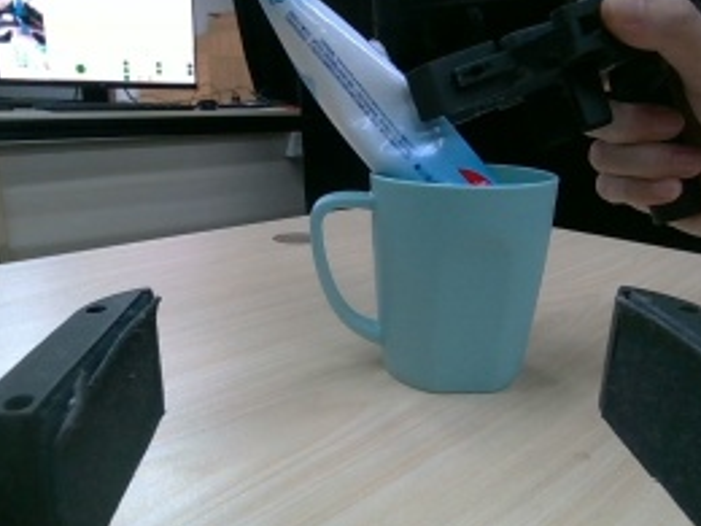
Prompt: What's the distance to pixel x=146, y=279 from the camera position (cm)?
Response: Roughly 44.4 cm from the viewpoint.

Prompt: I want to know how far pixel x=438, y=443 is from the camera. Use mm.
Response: 241 mm from the camera.

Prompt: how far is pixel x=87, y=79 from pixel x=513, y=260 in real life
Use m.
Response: It comes to 1.728 m.

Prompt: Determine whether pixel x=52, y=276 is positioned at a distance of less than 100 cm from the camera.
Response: yes

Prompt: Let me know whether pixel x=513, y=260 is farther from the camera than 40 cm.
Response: no

